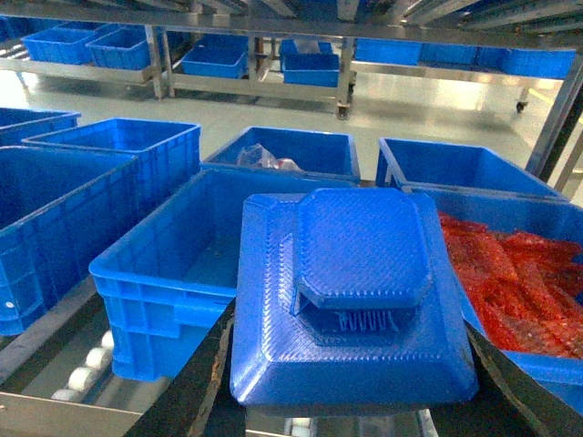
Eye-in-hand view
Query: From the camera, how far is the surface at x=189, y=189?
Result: ~0.662 m
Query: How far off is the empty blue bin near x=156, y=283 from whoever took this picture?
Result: ~0.388 m
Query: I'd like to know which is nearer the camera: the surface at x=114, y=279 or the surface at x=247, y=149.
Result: the surface at x=114, y=279
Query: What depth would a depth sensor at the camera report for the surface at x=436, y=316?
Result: ~0.068 m
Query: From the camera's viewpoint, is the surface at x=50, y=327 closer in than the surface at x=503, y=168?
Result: yes
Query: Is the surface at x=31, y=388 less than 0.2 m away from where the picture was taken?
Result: no
